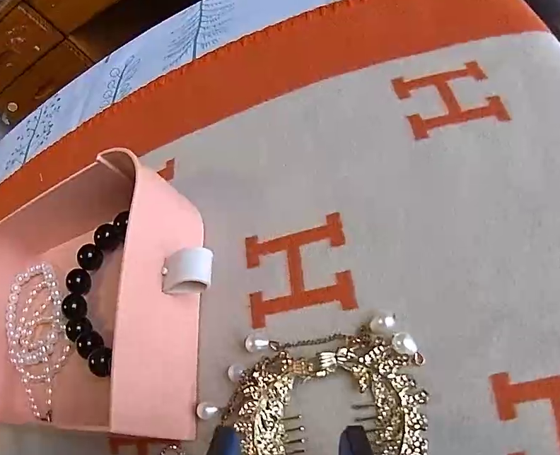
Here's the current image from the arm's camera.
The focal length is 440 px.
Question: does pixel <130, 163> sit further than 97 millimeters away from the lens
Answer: Yes.

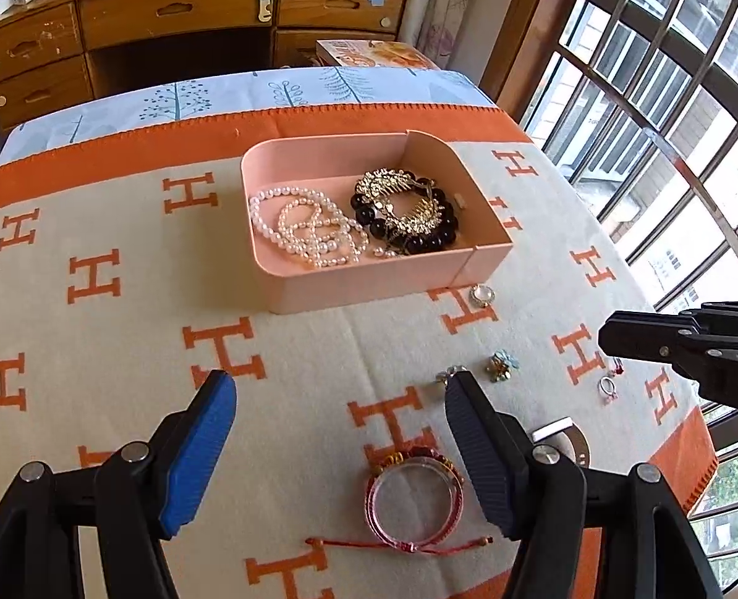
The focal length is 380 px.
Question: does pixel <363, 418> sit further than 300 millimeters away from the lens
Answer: No.

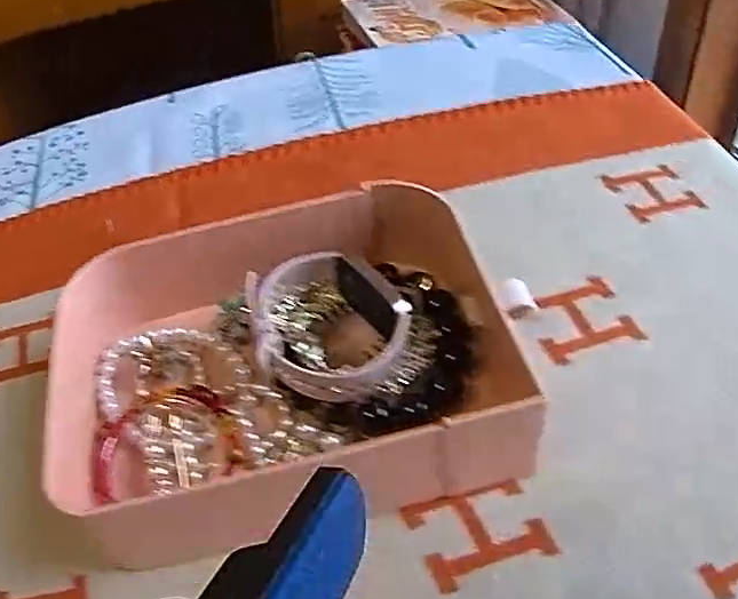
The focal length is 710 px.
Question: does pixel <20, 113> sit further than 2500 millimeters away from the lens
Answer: No.

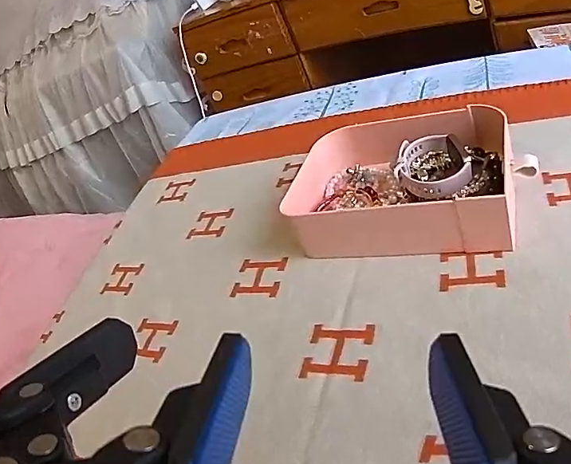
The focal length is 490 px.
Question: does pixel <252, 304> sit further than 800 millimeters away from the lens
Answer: No.

